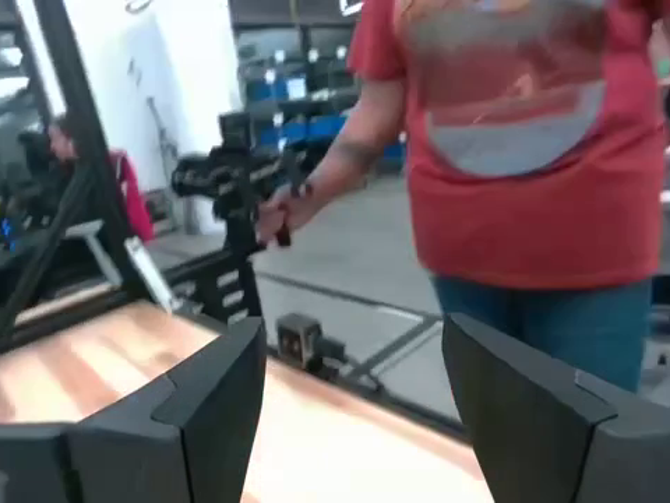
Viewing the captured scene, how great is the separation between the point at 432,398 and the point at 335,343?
115 millimetres

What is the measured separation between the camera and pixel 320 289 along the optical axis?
3.177 metres

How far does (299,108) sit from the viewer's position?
205.55 inches

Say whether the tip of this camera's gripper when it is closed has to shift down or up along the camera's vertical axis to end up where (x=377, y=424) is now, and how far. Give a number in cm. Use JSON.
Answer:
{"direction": "down", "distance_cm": 12.7}

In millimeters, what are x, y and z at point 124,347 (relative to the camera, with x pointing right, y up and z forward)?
(-288, -131, 600)

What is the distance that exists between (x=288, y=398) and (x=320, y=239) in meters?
3.762

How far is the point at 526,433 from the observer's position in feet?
0.237

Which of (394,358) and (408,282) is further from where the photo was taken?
(408,282)

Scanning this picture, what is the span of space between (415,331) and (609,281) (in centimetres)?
193.0

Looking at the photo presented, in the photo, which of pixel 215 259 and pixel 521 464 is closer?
pixel 521 464

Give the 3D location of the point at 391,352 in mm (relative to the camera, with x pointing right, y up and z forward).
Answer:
(278, -505, 2270)

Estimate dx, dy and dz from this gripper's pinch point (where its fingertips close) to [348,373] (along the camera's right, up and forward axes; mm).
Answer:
(9, -105, 355)

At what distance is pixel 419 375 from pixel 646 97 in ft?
5.636

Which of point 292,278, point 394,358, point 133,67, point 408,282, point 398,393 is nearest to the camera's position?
point 398,393

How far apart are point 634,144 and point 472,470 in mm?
420

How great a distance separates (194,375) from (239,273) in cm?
88.0

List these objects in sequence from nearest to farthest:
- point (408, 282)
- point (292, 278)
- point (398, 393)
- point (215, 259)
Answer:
point (398, 393)
point (215, 259)
point (408, 282)
point (292, 278)

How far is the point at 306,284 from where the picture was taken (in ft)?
10.689

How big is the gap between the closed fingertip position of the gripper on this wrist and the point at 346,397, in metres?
0.338

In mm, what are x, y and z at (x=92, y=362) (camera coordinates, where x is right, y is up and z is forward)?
(-317, -145, 570)

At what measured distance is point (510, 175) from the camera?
1.894 feet

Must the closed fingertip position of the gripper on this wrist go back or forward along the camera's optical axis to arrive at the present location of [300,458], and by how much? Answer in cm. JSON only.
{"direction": "forward", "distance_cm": 24.6}

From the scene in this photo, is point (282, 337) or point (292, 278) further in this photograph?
point (292, 278)

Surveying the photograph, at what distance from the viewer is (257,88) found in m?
5.098

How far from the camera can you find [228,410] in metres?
0.075

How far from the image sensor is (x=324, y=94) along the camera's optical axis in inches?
209.30

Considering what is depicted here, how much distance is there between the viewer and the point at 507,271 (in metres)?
0.609
